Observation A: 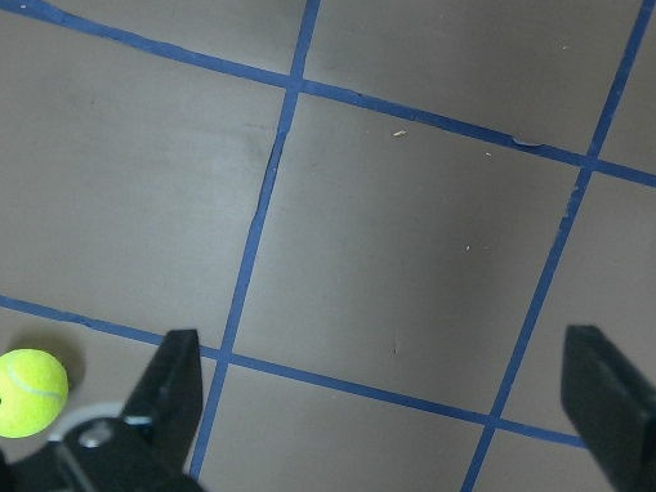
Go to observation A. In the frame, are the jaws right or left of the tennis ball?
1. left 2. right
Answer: 2
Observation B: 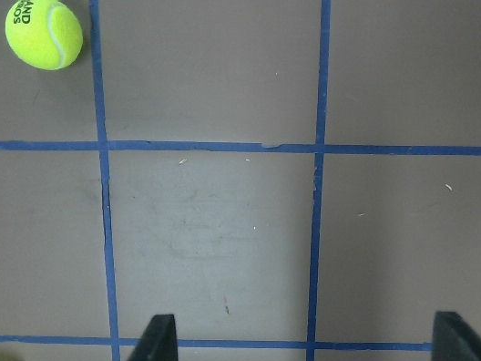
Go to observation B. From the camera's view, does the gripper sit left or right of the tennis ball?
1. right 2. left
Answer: 1
